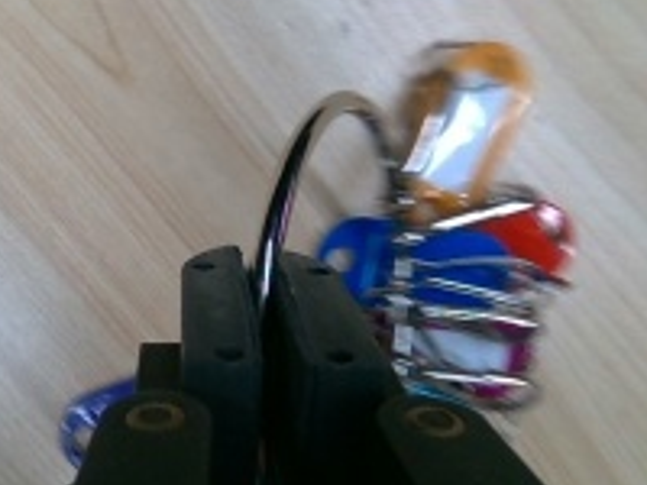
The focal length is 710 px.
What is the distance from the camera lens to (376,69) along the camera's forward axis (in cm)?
17.6

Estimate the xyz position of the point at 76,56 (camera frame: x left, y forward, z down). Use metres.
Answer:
(0.057, 0.156, -0.043)

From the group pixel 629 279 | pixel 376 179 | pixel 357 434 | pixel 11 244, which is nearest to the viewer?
pixel 357 434

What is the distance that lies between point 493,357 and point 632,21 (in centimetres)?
9.1

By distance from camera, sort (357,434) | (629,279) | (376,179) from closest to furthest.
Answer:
(357,434) → (376,179) → (629,279)

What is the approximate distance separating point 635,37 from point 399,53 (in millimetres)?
61

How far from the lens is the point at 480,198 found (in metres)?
0.185

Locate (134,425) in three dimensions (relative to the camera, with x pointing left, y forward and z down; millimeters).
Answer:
(19, 70, 19)

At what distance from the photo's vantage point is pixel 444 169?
7.15 inches

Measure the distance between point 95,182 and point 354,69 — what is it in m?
0.067

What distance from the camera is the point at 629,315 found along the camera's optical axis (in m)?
0.203

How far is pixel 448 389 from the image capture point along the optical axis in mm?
179

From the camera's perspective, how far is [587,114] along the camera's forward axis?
7.58 inches

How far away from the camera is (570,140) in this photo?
0.192 meters

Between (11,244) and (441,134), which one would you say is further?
(441,134)

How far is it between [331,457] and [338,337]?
0.014 metres

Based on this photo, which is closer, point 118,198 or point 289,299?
point 289,299

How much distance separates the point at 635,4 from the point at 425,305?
0.092 meters

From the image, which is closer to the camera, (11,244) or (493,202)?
(11,244)

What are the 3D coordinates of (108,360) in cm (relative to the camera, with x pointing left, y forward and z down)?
(5.3, 16.6, 2.9)

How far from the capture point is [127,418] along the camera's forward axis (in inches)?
2.79

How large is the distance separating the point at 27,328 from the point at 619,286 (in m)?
0.153

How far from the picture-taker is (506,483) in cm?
6.6
